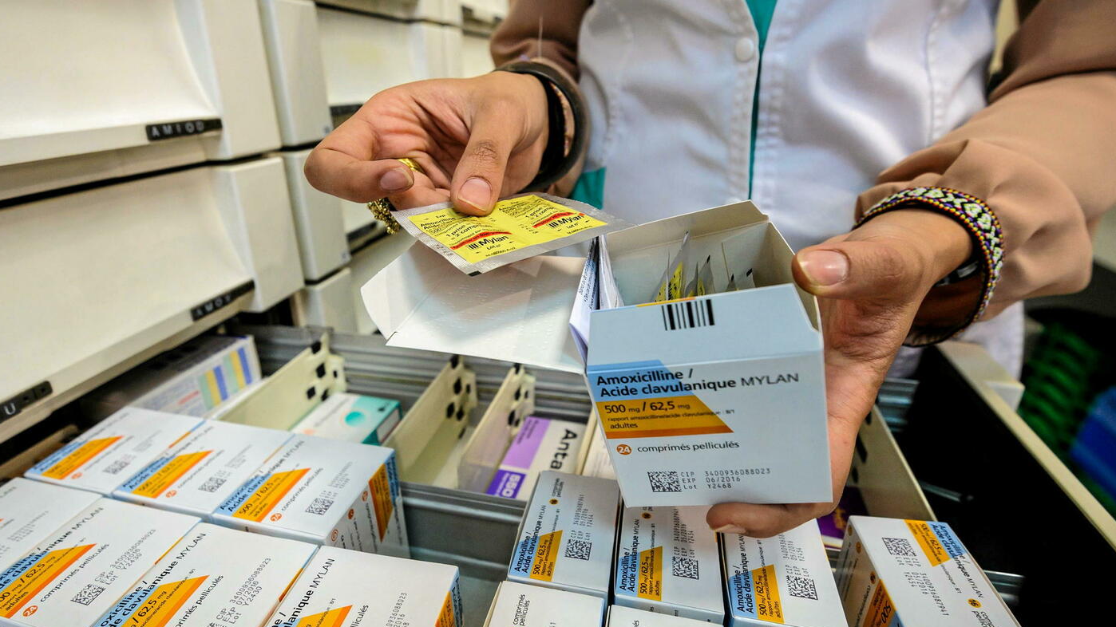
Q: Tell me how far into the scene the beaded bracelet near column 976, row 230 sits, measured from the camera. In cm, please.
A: Its depth is about 27.0 cm.
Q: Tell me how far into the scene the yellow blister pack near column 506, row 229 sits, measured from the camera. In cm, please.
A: Its depth is about 25.2 cm.
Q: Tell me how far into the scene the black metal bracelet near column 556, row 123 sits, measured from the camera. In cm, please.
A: Its depth is about 38.0 cm.
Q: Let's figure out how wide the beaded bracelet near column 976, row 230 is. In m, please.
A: roughly 0.056 m
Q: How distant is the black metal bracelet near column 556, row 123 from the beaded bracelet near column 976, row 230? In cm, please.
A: It's about 20.6 cm.
